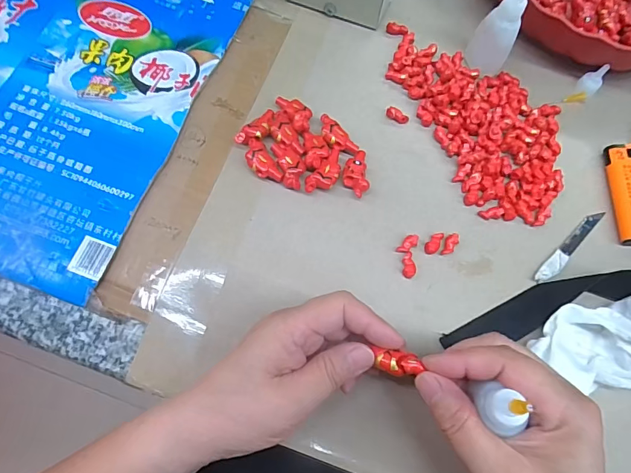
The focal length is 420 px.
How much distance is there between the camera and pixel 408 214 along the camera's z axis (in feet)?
1.006

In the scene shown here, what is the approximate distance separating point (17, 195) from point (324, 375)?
0.252 meters

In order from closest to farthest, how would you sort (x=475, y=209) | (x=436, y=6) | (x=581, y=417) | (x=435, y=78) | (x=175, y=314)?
(x=581, y=417), (x=175, y=314), (x=475, y=209), (x=435, y=78), (x=436, y=6)

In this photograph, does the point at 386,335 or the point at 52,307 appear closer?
the point at 386,335

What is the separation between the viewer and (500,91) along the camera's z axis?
1.124 feet

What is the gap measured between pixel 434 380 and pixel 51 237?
26.4 cm

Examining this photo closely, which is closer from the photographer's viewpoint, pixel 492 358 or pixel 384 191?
pixel 492 358

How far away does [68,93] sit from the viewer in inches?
12.74

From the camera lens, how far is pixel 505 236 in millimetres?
308

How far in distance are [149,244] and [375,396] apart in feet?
0.609

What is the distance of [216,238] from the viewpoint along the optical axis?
0.972ft

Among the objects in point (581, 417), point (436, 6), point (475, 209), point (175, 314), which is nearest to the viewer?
point (581, 417)

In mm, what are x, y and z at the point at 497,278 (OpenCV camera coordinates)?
(130, 30, 295)

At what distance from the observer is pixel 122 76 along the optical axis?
33.3cm

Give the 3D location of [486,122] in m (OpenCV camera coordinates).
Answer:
(0.135, -0.090, 0.327)

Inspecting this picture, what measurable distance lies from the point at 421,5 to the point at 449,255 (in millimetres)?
240

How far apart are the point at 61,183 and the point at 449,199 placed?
0.938 feet

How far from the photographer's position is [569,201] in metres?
0.317

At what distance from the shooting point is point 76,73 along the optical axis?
0.331 m

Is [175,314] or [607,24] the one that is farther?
[607,24]

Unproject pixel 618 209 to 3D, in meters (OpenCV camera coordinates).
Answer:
(0.228, -0.021, 0.313)

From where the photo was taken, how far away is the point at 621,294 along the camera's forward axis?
0.283 metres

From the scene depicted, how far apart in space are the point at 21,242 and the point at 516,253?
0.348 metres
